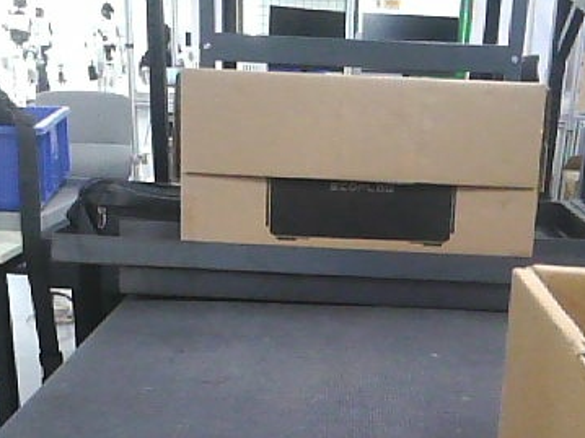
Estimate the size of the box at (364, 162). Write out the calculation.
True size: about 44.4 cm
Edge pixels: (182, 154), (538, 170)
Size in the image = sqrt((538 - 182)^2 + (170 - 154)^2) = 356 px
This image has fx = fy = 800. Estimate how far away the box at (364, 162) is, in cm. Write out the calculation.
Depth = focal length * true size / size in the image = 800 * 44.4 / 356 = 99.8 cm
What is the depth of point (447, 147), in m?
1.002
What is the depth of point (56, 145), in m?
1.656
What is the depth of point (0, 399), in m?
1.461
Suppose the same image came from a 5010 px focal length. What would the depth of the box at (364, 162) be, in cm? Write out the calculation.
Depth = focal length * true size / size in the image = 5010 * 44.4 / 356 = 624.8 cm
